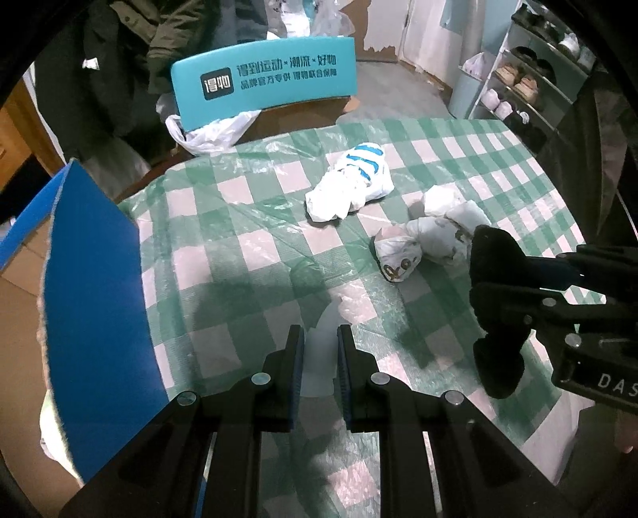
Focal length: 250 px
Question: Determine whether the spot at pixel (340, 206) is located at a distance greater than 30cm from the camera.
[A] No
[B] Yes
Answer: [A]

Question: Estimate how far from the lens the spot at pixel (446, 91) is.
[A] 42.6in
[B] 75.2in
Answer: [A]

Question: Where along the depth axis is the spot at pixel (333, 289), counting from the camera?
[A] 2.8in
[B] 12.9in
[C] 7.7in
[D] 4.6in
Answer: [C]

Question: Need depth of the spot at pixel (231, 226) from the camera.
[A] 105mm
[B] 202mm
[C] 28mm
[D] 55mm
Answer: [B]

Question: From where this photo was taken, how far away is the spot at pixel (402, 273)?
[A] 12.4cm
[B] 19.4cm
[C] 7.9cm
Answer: [B]

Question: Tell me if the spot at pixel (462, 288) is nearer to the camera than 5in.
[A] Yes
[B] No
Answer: [B]

